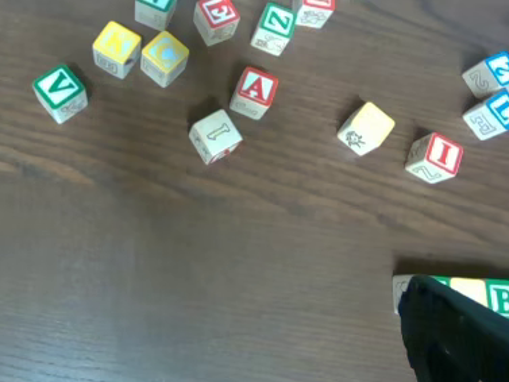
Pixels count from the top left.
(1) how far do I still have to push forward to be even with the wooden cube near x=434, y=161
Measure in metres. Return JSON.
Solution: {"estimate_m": 0.253}
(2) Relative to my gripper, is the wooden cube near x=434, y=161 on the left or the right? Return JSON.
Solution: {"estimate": "right"}
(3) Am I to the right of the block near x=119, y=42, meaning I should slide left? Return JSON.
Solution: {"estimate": true}
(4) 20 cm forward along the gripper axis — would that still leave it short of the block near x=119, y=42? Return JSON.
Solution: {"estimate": true}
